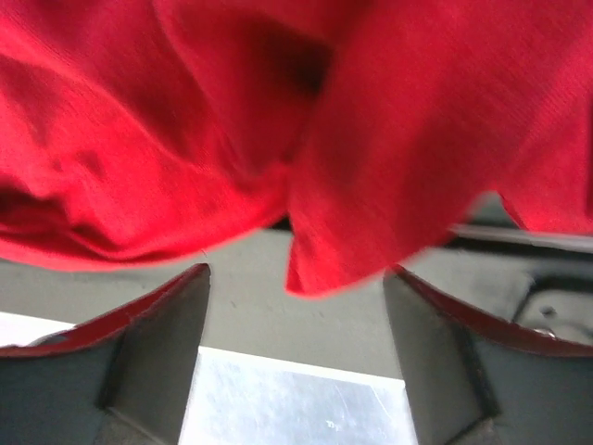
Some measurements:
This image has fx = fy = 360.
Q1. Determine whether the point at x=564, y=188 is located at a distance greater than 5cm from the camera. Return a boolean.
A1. True

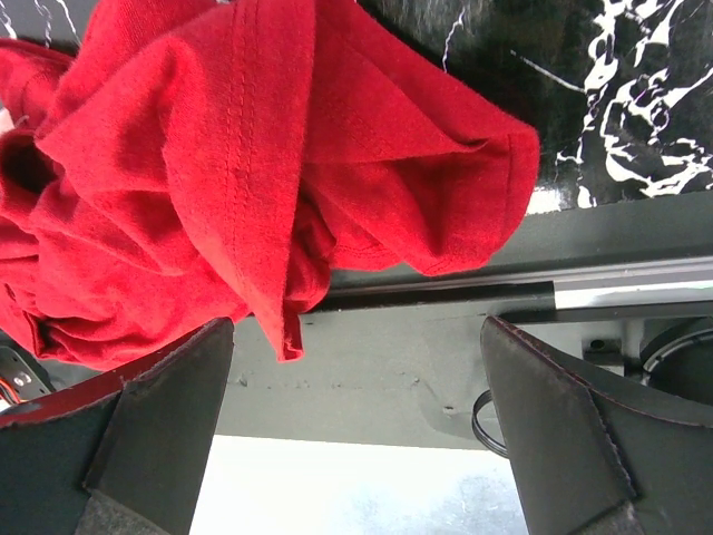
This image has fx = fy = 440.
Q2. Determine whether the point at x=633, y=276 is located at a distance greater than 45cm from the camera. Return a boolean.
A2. False

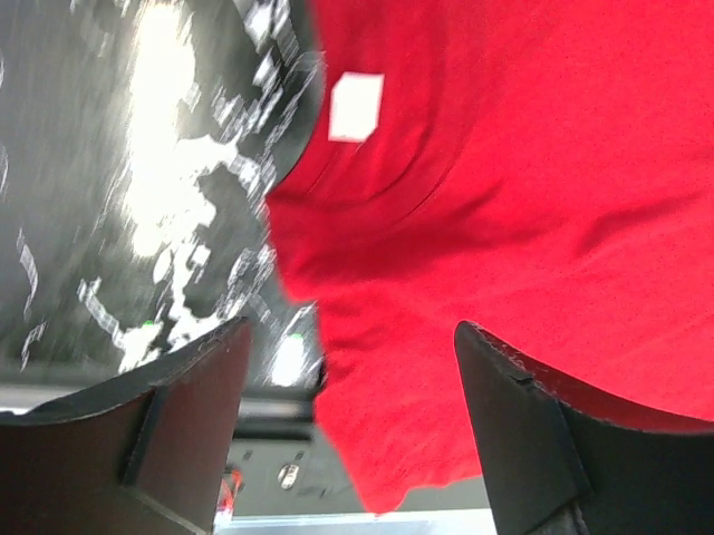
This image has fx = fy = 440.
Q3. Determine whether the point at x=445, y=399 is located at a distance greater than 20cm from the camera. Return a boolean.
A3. True

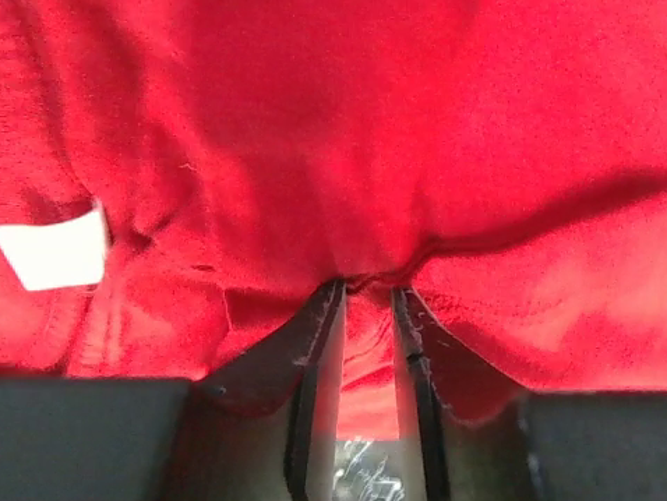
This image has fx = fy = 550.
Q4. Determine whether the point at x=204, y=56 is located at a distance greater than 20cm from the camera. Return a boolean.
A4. False

